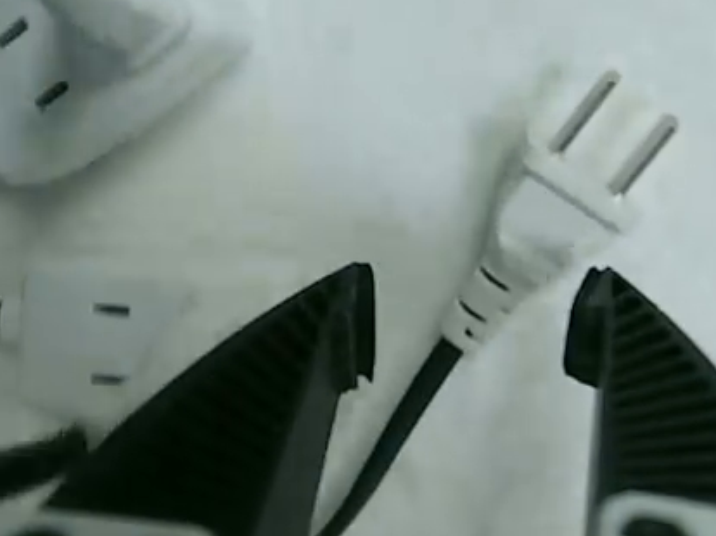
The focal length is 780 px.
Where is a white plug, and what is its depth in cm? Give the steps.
Position in the image: (594, 139)
Endpoints: (499, 192), (607, 243)
Apparent span = sqrt((607 - 499)^2 + (243 - 192)^2) = 119 px
True span ≈ 2.0 cm
Depth = focal length * true span / apparent span = 780 * 2.0 / 119 = 13.1 cm
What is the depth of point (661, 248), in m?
0.130
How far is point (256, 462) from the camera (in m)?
0.090
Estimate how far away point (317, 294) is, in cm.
12.1
